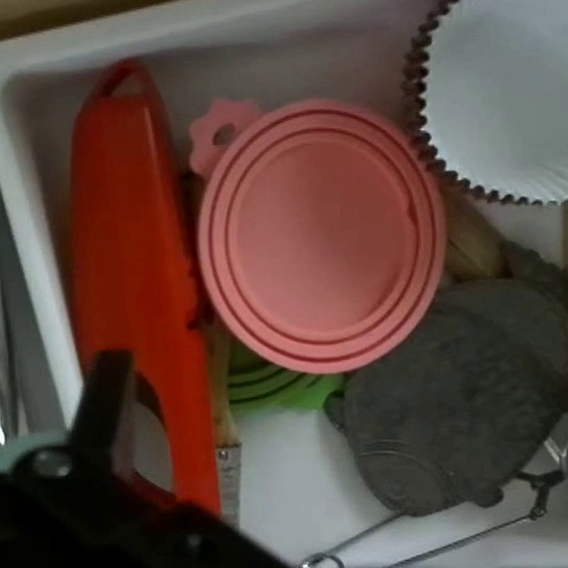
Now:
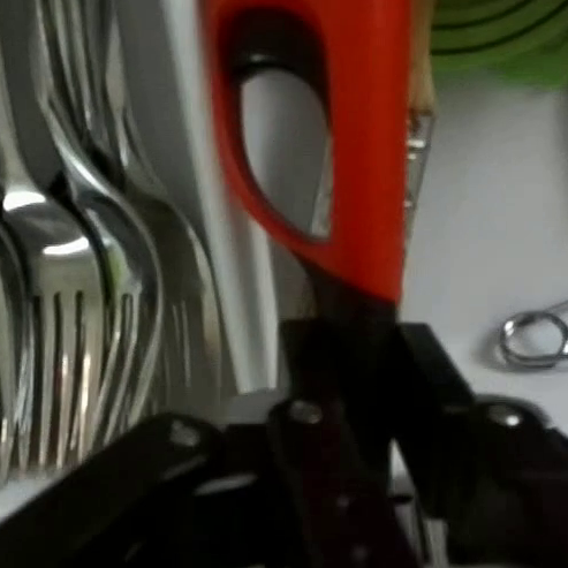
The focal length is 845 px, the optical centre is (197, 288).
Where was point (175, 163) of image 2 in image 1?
hidden
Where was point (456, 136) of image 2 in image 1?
[259, 449]
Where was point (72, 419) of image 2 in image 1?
out of view
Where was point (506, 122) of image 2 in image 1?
[287, 433]
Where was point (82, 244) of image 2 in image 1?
hidden
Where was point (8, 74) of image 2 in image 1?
out of view
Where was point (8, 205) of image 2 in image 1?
out of view
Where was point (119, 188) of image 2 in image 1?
hidden
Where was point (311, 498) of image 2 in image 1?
on the gripper
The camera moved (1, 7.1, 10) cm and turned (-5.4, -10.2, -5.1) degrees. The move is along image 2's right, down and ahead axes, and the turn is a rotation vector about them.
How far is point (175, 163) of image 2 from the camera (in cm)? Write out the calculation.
In image 1: hidden, so can't triangulate
Depth by eye ≈ 20.1 cm
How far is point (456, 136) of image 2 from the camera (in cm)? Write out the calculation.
In image 1: (259, 449)
Lens distortion: small
Without the rotation = (259, 449) rotated by (5.4, 10.2, 5.1) degrees = (400, 383)
Shift in y = 383 − 136 = 247 px
Pixels from centre = 383 − 288 = 95 px
Depth = (focal length × move down − pixels from centre × move ahead) / shift = (845 × 7.1 − 95 × 10) / 247 = (5999.5 − 950) / 247 = 5049.5 / 247 = 20.4 cm
